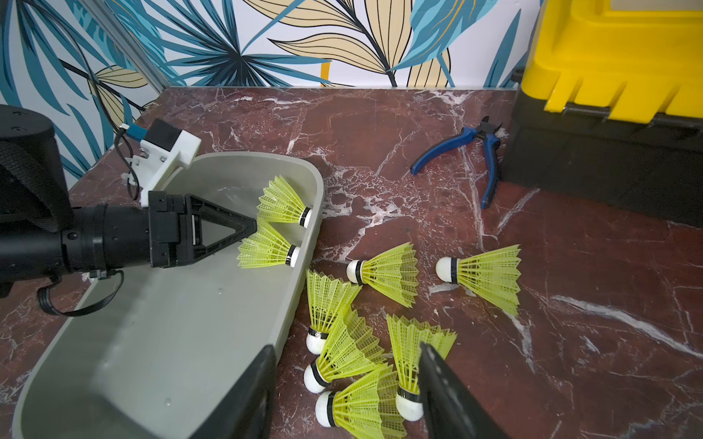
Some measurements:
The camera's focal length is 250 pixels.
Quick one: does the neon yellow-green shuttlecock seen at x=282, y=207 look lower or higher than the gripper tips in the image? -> higher
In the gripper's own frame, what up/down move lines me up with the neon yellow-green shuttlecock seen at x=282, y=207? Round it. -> 5 centimetres down
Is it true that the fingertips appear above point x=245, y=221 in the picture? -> no
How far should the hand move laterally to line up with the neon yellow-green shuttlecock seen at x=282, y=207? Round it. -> 9 centimetres left
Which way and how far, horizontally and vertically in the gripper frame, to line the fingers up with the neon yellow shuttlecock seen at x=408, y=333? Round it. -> 5 centimetres right; 9 centimetres down
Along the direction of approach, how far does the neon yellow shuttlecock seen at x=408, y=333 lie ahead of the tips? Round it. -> 9 centimetres
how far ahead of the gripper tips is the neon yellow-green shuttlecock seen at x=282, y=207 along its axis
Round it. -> 24 centimetres
